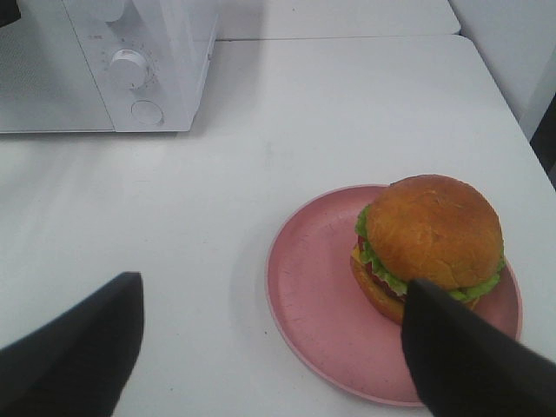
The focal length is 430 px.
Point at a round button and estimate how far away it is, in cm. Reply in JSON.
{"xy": [145, 110], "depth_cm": 50.5}
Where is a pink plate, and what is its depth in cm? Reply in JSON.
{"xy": [325, 317], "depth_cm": 36.7}
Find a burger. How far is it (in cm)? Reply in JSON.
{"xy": [431, 228], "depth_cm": 31.2}
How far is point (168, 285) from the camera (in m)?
0.401
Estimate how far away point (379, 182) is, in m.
0.477
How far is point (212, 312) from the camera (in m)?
0.381
